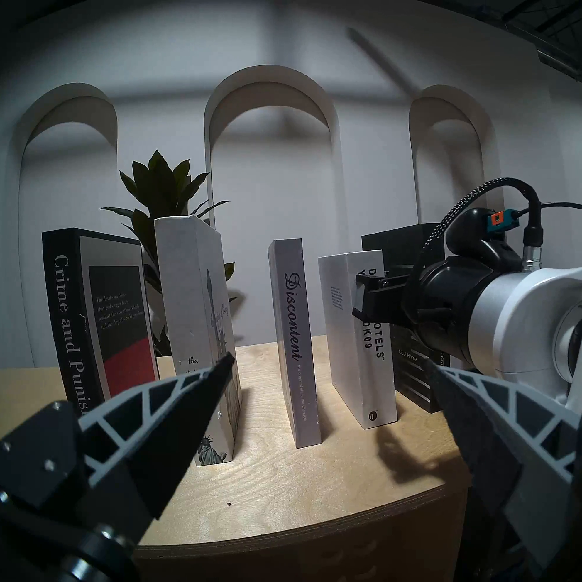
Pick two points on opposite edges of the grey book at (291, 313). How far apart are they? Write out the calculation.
Actual span ≈ 23.8 cm
Endpoints: (284, 239), (304, 446)
Apparent span = √((304 - 284)² + (446 - 239)²) = 208 px
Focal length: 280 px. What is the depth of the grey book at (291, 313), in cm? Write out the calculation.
Distance from the camera = focal length × actual span / apparent span = 280 × 23.8 / 208 = 32.0 cm
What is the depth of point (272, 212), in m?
1.80
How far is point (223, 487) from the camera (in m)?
0.26
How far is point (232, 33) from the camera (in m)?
1.48
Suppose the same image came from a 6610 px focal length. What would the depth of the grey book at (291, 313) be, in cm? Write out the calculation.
Distance from the camera = focal length × actual span / apparent span = 6610 × 23.8 / 208 = 756.3 cm
